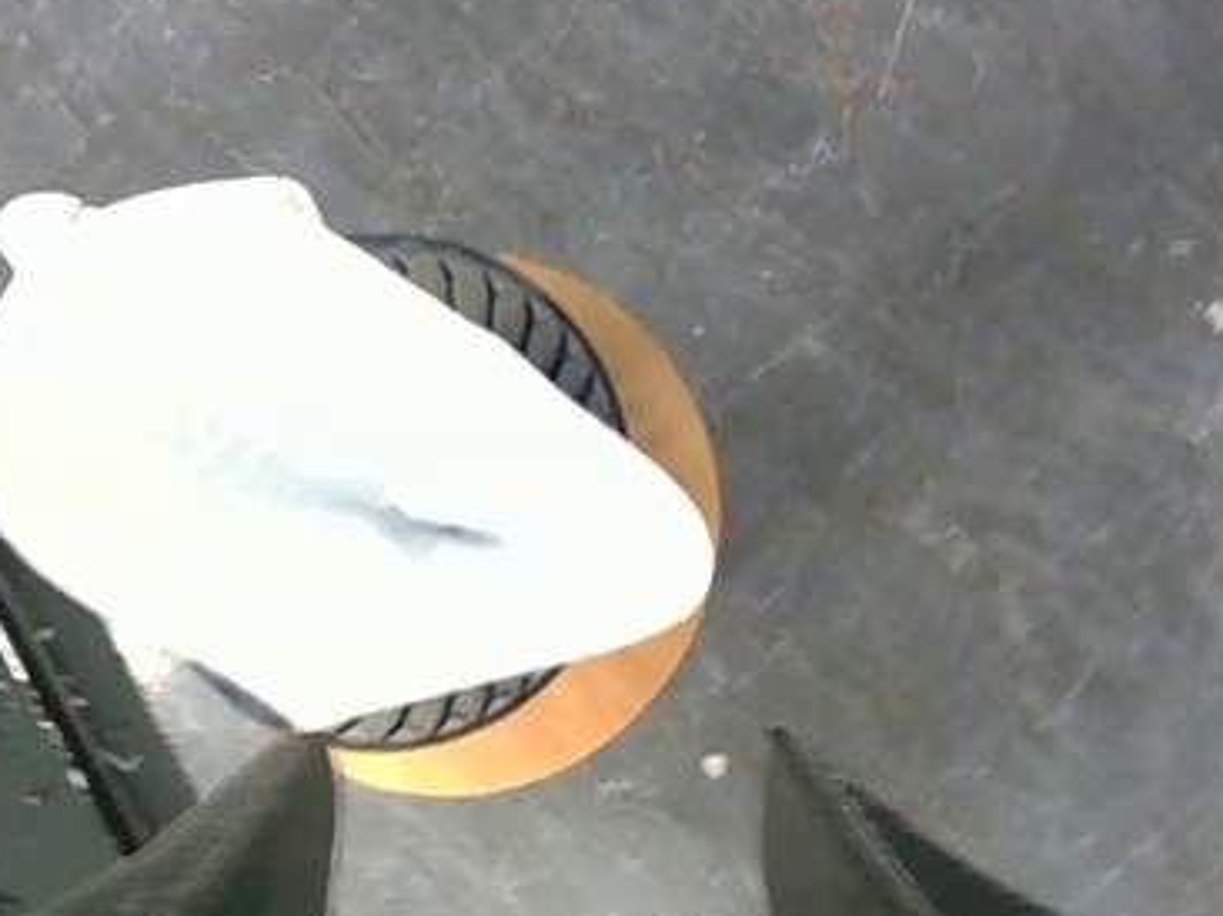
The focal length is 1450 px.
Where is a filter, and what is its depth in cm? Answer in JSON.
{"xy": [329, 476], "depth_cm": 22.1}
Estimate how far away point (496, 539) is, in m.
0.22
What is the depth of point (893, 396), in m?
0.45
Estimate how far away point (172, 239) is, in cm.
21.8
